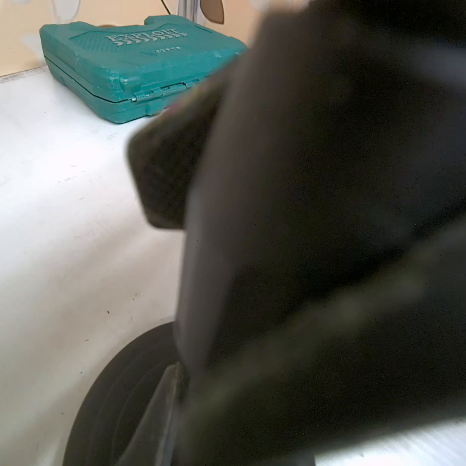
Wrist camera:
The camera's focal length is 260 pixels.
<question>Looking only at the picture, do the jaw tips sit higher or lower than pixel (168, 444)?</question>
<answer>In the picture, the jaw tips appear higher than pixel (168, 444).</answer>
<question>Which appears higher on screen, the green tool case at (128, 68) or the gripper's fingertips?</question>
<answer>In the photo, the green tool case at (128, 68) appears higher than the gripper's fingertips.</answer>
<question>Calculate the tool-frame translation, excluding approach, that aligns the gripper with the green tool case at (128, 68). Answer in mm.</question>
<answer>To center the green tool case at (128, 68) on the tool axis, the gripper moves 88 mm to the left and 110 mm up.</answer>
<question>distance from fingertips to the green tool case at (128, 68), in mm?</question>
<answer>The straight-line distance between the gripper tips and the green tool case at (128, 68) is 303 mm.</answer>
